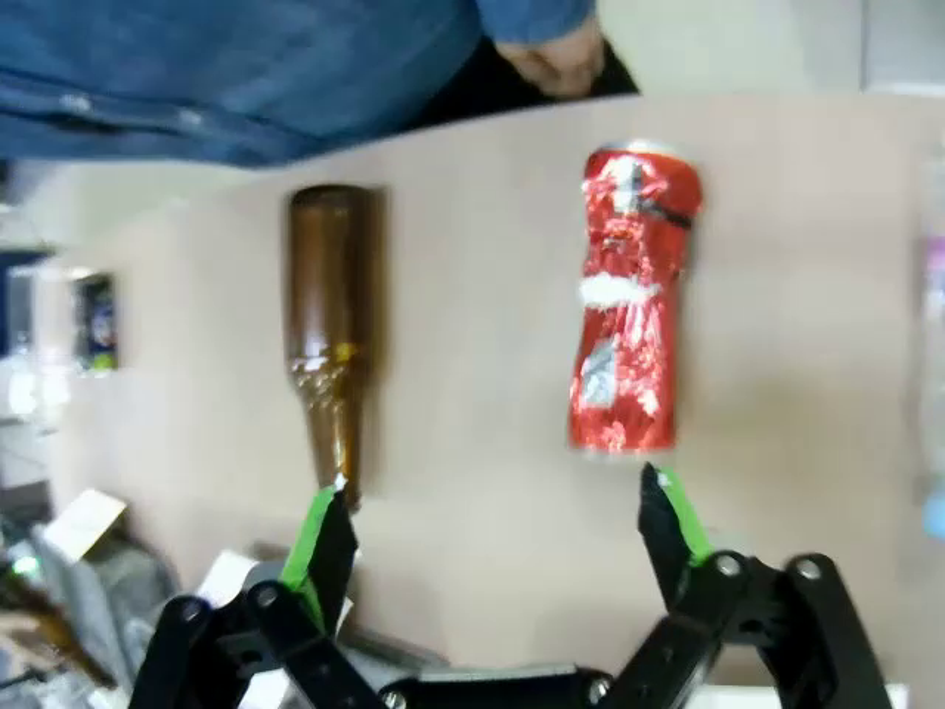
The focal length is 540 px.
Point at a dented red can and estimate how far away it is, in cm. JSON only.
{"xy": [628, 303], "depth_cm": 21.5}
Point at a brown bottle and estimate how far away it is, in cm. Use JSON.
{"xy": [328, 316], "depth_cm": 29.5}
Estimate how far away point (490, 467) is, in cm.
30.0
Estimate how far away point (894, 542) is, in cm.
19.8
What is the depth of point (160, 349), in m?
0.455
